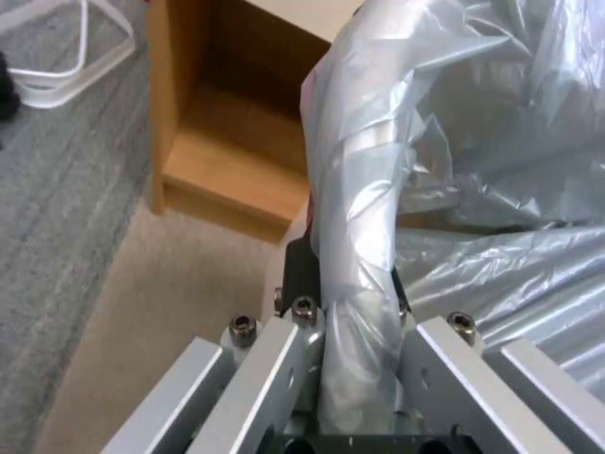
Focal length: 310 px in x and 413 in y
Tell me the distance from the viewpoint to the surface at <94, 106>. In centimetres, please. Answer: Roughly 53.3 cm from the viewpoint.
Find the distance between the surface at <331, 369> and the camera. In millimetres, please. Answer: Its depth is about 92 mm.
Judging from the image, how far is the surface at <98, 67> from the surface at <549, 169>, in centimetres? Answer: Just about 68.3 cm.
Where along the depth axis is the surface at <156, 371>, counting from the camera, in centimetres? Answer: About 37.3 cm from the camera.
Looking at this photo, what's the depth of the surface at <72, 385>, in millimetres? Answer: The surface at <72, 385> sits about 338 mm away.
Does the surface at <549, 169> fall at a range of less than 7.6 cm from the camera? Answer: No
